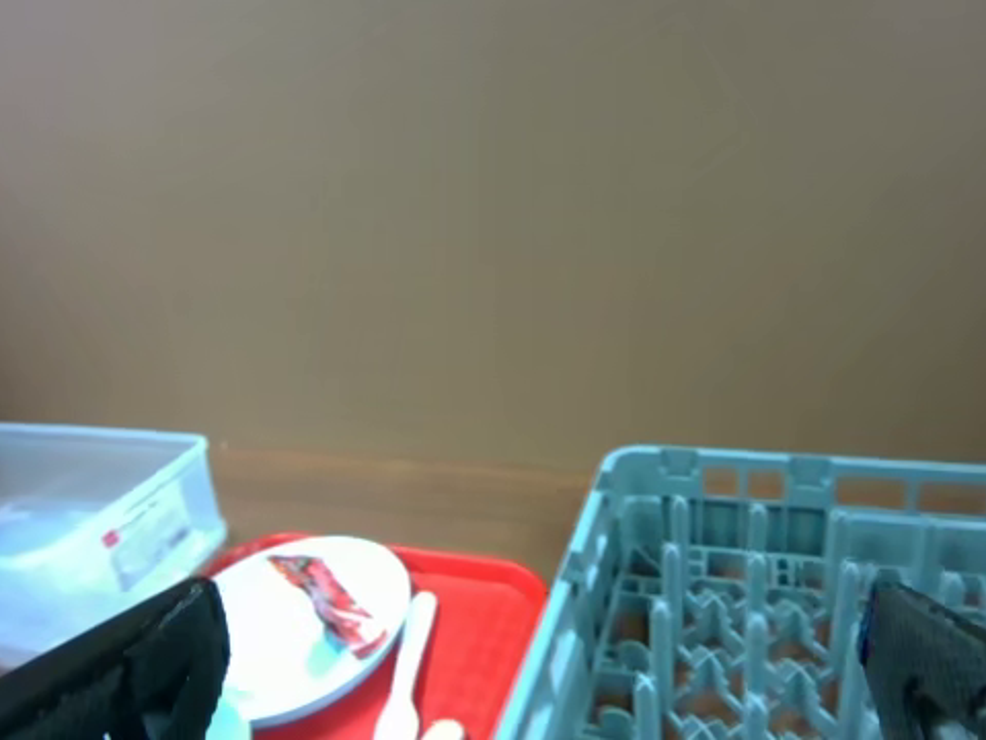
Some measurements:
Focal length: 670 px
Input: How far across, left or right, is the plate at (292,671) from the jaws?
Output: Left: 6.8 in.
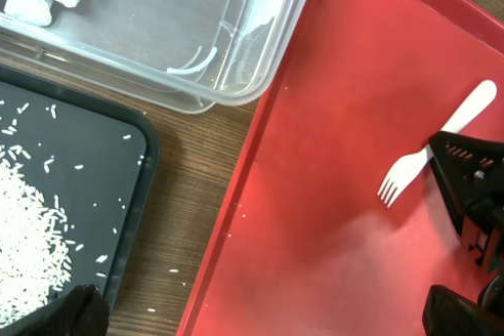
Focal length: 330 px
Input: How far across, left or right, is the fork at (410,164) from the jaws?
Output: Right: 5.1 in.
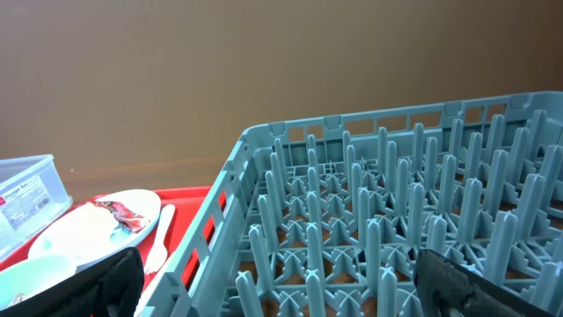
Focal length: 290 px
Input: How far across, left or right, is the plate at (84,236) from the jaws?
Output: Left: 11.3 in.
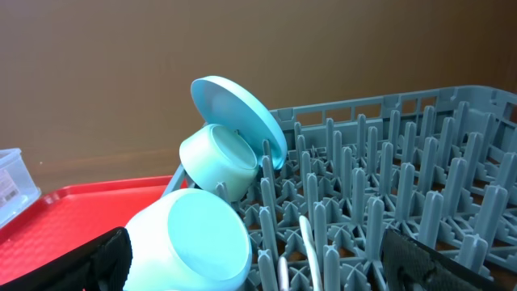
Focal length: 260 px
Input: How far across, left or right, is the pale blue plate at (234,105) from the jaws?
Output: Left: 1.2 in.
